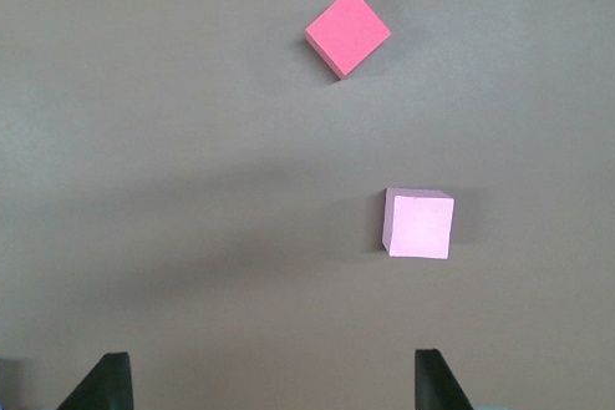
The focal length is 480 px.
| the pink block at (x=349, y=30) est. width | 2.5 in |
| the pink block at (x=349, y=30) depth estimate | 18.1 in |
